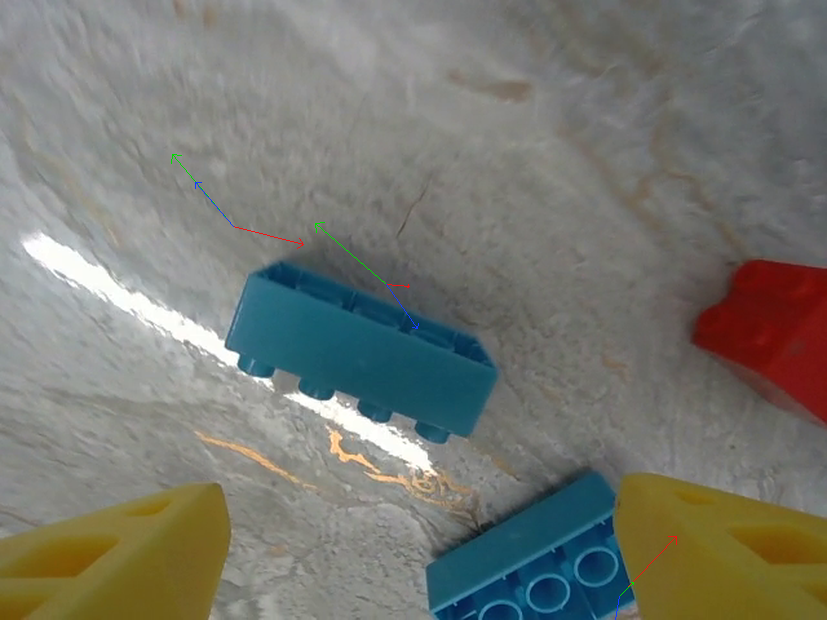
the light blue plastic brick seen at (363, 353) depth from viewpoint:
11.9 centimeters
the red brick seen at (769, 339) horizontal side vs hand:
right
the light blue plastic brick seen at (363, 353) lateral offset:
1.3 centimeters left
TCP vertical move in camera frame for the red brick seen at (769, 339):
up
